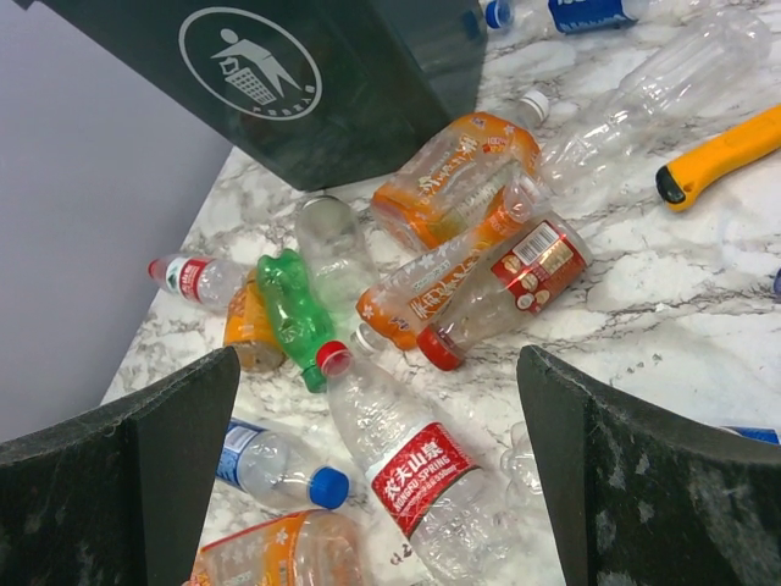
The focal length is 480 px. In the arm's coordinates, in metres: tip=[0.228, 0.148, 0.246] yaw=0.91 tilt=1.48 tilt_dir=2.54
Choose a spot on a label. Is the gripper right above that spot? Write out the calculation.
Label: at (408, 482)
Going straight down, the gripper lands at: (579, 490)
Error right in the image ≈ -0.101 m
Error up in the image ≈ 0.009 m
Image right, in the arm's axes = (cos(yaw), sin(yaw)) = (cos(0.91), sin(0.91)) = (0.614, 0.790)
Image up, in the arm's axes = (-sin(yaw), cos(yaw)) = (-0.790, 0.614)
Move = error right * image right + error up * image up = -0.101 * (0.614, 0.790) + 0.009 * (-0.790, 0.614) = (-0.069, -0.074) m
New position = tip + move = (0.228, 0.148) + (-0.069, -0.074) = (0.159, 0.074) m
Length of the move = sqrt((-0.069)^2 + (-0.074)^2) = 0.101 m
Lined up (within 0.02 m)? 0.101 >= 0.02, so no
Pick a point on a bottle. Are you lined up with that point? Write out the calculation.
Bottle: at (435, 491)
Going straight down, the gripper lands at: (579, 490)
Error right in the image ≈ -0.080 m
Error up in the image ≈ 0.001 m
Image right, in the arm's axes = (cos(yaw), sin(yaw)) = (cos(0.91), sin(0.91)) = (0.614, 0.790)
Image up, in the arm's axes = (-sin(yaw), cos(yaw)) = (-0.790, 0.614)
Move = error right * image right + error up * image up = -0.080 * (0.614, 0.790) + 0.001 * (-0.790, 0.614) = (-0.050, -0.063) m
New position = tip + move = (0.228, 0.148) + (-0.050, -0.063) = (0.178, 0.085) m
Length of the move = sqrt((-0.050)^2 + (-0.063)^2) = 0.080 m
Lined up (within 0.02 m)? 0.080 >= 0.02, so no
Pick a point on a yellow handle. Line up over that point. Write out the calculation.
Yellow handle: at (754, 139)
Going straight down, the gripper lands at: (579, 490)
Error right in the image ≈ 0.175 m
Error up in the image ≈ 0.207 m
Image right, in the arm's axes = (cos(yaw), sin(yaw)) = (cos(0.91), sin(0.91)) = (0.614, 0.790)
Image up, in the arm's axes = (-sin(yaw), cos(yaw)) = (-0.790, 0.614)
Move = error right * image right + error up * image up = 0.175 * (0.614, 0.790) + 0.207 * (-0.790, 0.614) = (-0.056, 0.265) m
New position = tip + move = (0.228, 0.148) + (-0.056, 0.265) = (0.172, 0.413) m
Length of the move = sqrt((-0.056)^2 + 0.265^2) = 0.271 m
Lined up before moving (within 0.02 m)? 0.271 >= 0.02, so no
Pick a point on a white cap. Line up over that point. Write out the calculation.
White cap: at (535, 98)
Going straight down, the gripper lands at: (579, 490)
Error right in the image ≈ 0.045 m (measured parallel to the ground, though from here the point appears left of the landing spot)
Error up in the image ≈ 0.345 m
Image right, in the arm's axes = (cos(yaw), sin(yaw)) = (cos(0.91), sin(0.91)) = (0.614, 0.790)
Image up, in the arm's axes = (-sin(yaw), cos(yaw)) = (-0.790, 0.614)
Move = error right * image right + error up * image up = 0.045 * (0.614, 0.790) + 0.345 * (-0.790, 0.614) = (-0.245, 0.247) m
New position = tip + move = (0.228, 0.148) + (-0.245, 0.247) = (-0.017, 0.395) m
Length of the move = sqrt((-0.245)^2 + 0.247^2) = 0.348 m
Lined up before moving (within 0.02 m)? 0.348 >= 0.02, so no
